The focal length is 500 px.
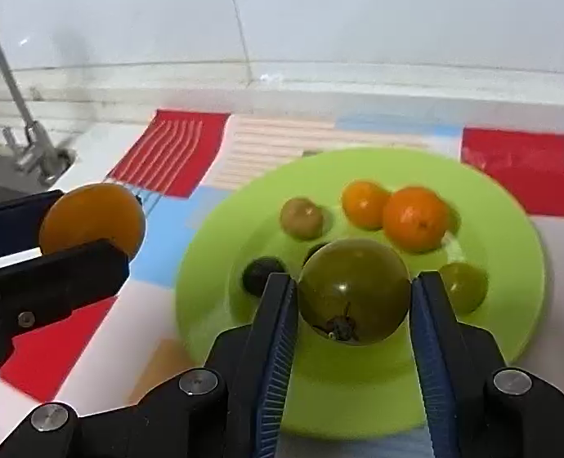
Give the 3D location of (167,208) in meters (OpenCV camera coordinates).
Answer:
(-0.090, -0.014, 0.390)

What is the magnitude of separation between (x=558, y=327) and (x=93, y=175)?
15.86 inches

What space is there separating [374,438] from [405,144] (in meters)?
0.23

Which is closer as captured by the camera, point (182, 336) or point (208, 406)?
point (208, 406)

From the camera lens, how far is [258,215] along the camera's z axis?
34.3 cm

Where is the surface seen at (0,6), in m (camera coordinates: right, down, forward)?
(-0.347, -0.245, 0.489)

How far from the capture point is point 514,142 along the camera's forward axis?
0.34 meters

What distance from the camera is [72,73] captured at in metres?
0.51

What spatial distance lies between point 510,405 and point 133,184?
1.260ft

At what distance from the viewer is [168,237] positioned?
0.37m

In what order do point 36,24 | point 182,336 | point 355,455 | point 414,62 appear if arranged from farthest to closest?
point 36,24 > point 414,62 > point 182,336 > point 355,455

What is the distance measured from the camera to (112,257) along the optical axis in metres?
0.14

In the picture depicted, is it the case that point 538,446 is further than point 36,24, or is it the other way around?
point 36,24

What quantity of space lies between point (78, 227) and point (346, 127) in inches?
11.21

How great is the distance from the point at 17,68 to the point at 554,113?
599 millimetres

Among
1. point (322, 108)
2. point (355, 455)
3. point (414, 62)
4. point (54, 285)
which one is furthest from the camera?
point (322, 108)

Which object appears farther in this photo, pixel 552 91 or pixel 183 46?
pixel 183 46

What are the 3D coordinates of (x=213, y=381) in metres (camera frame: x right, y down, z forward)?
(-0.012, 0.026, 0.081)

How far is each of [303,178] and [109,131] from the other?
25.9 centimetres

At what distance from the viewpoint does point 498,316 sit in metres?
0.24

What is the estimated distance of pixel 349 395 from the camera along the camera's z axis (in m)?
0.24

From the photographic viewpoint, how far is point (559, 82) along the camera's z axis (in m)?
0.32

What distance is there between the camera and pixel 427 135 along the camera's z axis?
368 mm
